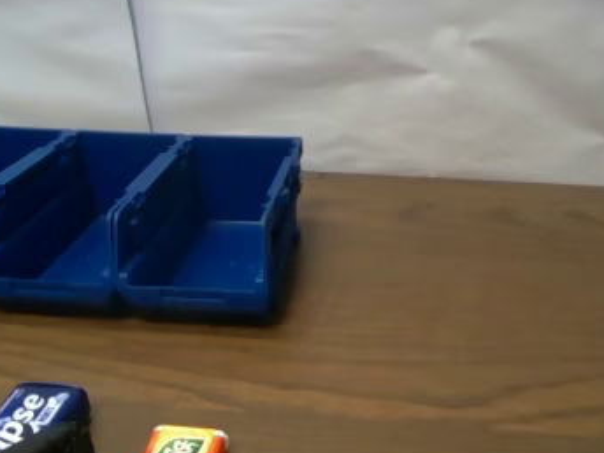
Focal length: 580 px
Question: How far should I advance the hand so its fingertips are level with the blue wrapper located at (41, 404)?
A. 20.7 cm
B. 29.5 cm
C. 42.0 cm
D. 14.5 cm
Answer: D. 14.5 cm

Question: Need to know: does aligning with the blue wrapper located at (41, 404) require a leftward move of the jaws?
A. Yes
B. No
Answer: A. Yes

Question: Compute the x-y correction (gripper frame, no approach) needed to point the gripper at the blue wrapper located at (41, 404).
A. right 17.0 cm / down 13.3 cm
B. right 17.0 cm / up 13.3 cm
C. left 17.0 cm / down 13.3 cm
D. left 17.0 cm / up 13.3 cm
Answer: C. left 17.0 cm / down 13.3 cm

